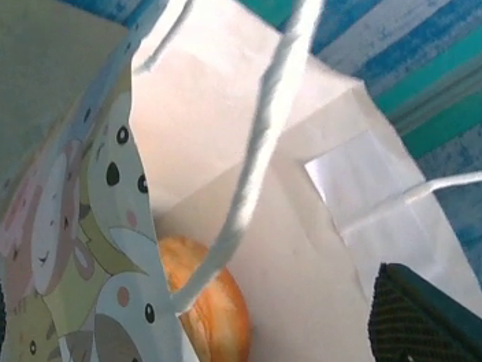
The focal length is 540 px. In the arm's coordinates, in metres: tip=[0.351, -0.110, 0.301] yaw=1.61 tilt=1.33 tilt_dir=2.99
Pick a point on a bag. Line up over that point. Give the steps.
Bag: at (97, 359)
Where the gripper would land: below the image
Gap right in the image ≈ 0.017 m
Gap up in the image ≈ 0.011 m
Image right, in the arm's axes = (cos(yaw), sin(yaw)) = (cos(1.61), sin(1.61)) = (-0.039, 0.999)
Image up, in the arm's axes = (-sin(yaw), cos(yaw)) = (-0.999, -0.039)
Move = gap right · image right + gap up · image up = 0.017 · (-0.039, 0.999) + 0.011 · (-0.999, -0.039) = (-0.012, 0.017) m
New position = tip + move = (0.351, -0.110) + (-0.012, 0.017) = (0.339, -0.093) m
Distance to move = √((-0.012)² + 0.017²) = 0.021 m
Already lined up (within 0.02 m)? 0.021 ≥ 0.02, so no
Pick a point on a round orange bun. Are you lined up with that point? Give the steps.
Round orange bun: at (217, 328)
Where the gripper would land: below the image
Gap right in the image ≈ 0.118 m
Gap up in the image ≈ 0.068 m
Image right, in the arm's axes = (cos(yaw), sin(yaw)) = (cos(1.61), sin(1.61)) = (-0.039, 0.999)
Image up, in the arm's axes = (-sin(yaw), cos(yaw)) = (-0.999, -0.039)
Move = gap right · image right + gap up · image up = 0.118 · (-0.039, 0.999) + 0.068 · (-0.999, -0.039) = (-0.073, 0.115) m
New position = tip + move = (0.351, -0.110) + (-0.073, 0.115) = (0.278, 0.005) m
Distance to move = √((-0.073)² + 0.115²) = 0.136 m
Lined up (within 0.02 m)? 0.136 ≥ 0.02, so no
